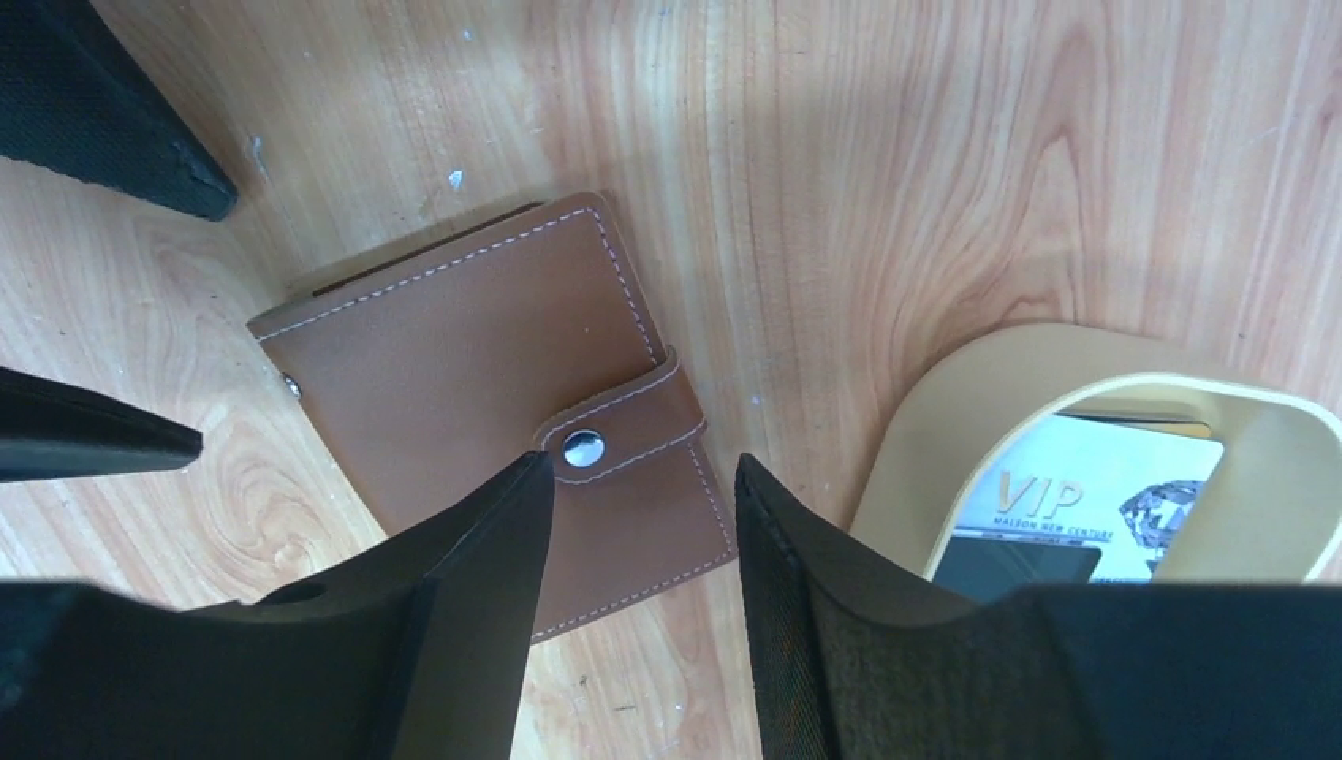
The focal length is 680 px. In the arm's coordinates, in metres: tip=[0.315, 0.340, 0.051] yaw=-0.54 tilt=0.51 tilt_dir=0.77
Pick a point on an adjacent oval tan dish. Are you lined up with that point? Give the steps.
Adjacent oval tan dish: at (1260, 534)
Where the gripper would land: (632, 440)
Error right in the image ≈ 0.176 m
Error up in the image ≈ -0.038 m
Image right, in the arm's axes = (cos(yaw), sin(yaw)) = (cos(-0.54), sin(-0.54)) = (0.858, -0.514)
Image up, in the arm's axes = (-sin(yaw), cos(yaw)) = (0.514, 0.858)
Move = error right × image right + error up × image up = 0.176 × (0.858, -0.514) + (-0.038) × (0.514, 0.858) = (0.131, -0.123) m
Goal = tip + move = (0.315, 0.340) + (0.131, -0.123) = (0.446, 0.217) m
Length of the move = √(0.131² + (-0.123)²) = 0.180 m
Lined up (within 0.02 m)? 0.180 ≥ 0.02, so no
